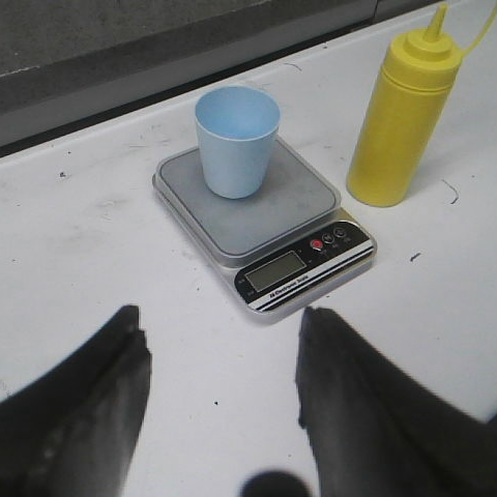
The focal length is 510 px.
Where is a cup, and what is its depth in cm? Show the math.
Location: (236, 116)
Edge pixels: (217, 194), (244, 87)
Size in pixels = √((244 - 217)² + (194 - 87)²) = 110 px
Real size ≈ 9.9 cm
Distance from the camera = focal length × real size / size in pixels = 510 × 9.9 / 110 = 45.9 cm
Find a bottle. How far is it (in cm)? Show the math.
Location: (422, 59)
Edge pixels: (379, 74), (442, 106)
Size in pixels = √((442 - 379)² + (106 - 74)²) = 71 px
Real size ≈ 6.1 cm
Distance from the camera = focal length × real size / size in pixels = 510 × 6.1 / 71 = 43.8 cm
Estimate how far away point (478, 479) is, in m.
0.060
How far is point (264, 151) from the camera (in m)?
0.435
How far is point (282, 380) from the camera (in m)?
0.404
